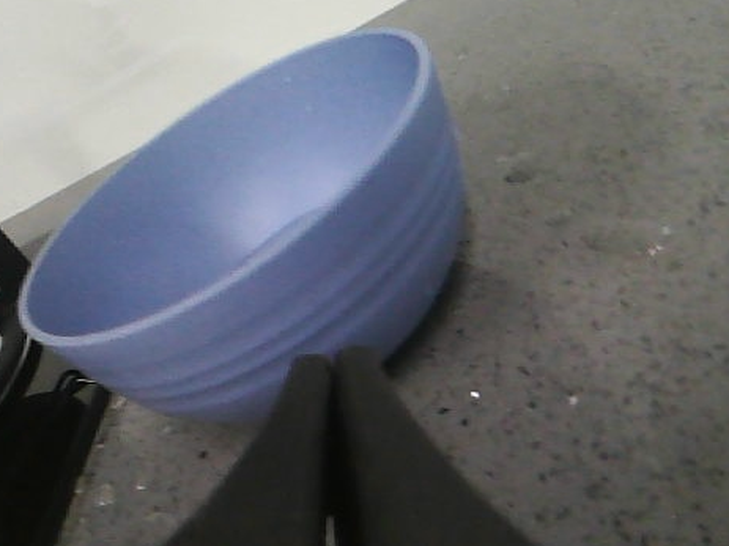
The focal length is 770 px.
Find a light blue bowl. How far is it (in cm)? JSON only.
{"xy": [279, 271], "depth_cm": 17.6}
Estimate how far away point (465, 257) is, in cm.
26.4
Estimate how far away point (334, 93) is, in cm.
29.3
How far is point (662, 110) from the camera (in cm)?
27.3
